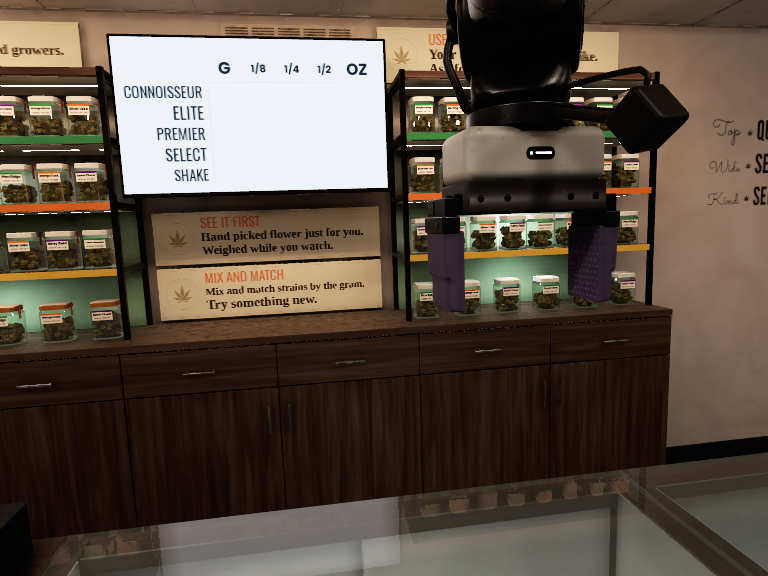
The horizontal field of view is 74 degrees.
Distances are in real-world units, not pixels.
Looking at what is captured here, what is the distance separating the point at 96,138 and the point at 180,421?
1139 millimetres

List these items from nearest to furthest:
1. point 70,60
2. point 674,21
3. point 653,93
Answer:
point 653,93
point 70,60
point 674,21

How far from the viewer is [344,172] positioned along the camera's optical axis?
2.139 metres

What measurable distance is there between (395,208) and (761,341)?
2.260m

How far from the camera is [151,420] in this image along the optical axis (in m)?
1.986

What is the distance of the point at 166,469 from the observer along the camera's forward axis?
2.019m

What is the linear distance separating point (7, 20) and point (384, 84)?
160.2cm

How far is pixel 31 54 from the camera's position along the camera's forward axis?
213.2 cm

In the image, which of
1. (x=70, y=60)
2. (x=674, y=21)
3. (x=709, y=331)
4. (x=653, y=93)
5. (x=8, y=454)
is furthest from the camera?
(x=709, y=331)

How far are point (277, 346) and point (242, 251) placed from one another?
1.897 feet

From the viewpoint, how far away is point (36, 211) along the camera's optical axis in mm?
1931

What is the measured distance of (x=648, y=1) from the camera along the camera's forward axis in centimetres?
227.3

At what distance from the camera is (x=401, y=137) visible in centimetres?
211.1

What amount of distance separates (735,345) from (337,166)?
246.0 centimetres

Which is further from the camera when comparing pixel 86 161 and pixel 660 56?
pixel 660 56

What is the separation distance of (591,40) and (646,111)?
269.3 cm

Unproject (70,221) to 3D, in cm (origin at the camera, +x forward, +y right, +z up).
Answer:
(223.7, -138.6, 29.4)

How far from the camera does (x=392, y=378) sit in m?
2.119

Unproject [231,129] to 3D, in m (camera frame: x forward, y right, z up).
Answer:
(2.048, -0.617, 0.641)

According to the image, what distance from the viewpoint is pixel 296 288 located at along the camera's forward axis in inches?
95.53

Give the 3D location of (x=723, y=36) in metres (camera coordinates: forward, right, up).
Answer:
(2.629, 1.764, 1.306)

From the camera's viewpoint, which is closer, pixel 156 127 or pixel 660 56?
pixel 156 127

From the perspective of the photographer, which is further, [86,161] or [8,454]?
[86,161]
